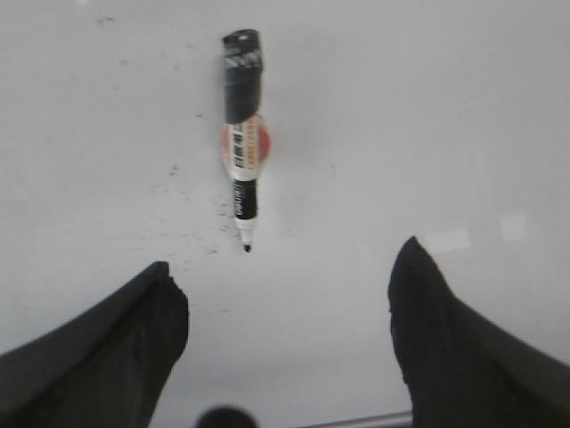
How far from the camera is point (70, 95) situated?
0.859 feet

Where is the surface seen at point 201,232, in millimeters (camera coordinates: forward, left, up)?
(309, 59, -27)

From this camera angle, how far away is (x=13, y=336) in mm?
355

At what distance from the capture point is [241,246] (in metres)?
0.315

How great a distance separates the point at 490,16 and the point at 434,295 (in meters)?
0.206

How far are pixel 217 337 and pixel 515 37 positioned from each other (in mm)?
296

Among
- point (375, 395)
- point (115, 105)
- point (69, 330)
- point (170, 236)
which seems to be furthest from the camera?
point (375, 395)

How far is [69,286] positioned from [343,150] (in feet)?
0.745

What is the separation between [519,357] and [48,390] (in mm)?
73

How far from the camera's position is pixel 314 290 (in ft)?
1.097

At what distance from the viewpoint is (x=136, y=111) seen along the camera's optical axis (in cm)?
26.7

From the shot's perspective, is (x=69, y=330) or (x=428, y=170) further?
(x=428, y=170)

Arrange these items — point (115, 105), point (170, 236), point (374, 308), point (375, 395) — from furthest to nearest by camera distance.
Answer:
point (375, 395) > point (374, 308) > point (170, 236) > point (115, 105)

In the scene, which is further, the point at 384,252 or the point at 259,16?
the point at 384,252

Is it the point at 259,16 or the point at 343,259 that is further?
the point at 343,259

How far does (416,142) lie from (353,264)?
102 mm

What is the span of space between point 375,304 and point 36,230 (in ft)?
0.833

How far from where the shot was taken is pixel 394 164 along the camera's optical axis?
286mm

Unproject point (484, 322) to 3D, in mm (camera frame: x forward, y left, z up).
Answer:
(85, -38, -25)

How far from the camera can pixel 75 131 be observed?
0.894 feet

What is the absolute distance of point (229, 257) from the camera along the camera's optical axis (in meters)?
0.320

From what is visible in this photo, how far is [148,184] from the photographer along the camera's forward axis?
0.290 metres

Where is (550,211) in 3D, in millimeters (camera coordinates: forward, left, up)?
(303, -182, -12)
